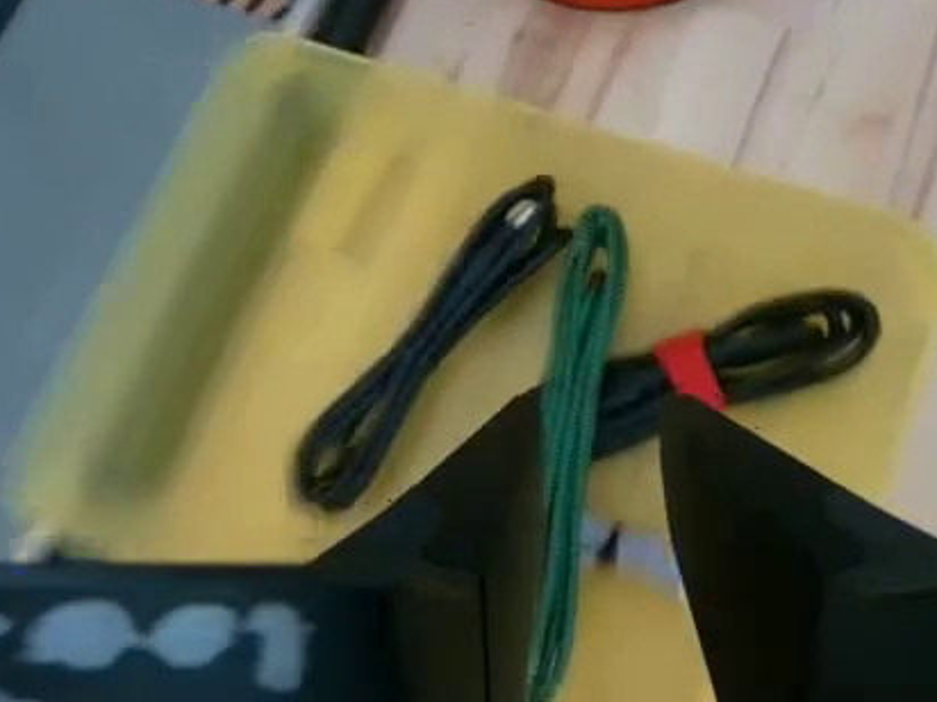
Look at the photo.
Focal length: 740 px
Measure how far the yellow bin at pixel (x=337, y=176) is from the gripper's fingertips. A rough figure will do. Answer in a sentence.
Measured from the fingertips, the yellow bin is 0.23 metres away.
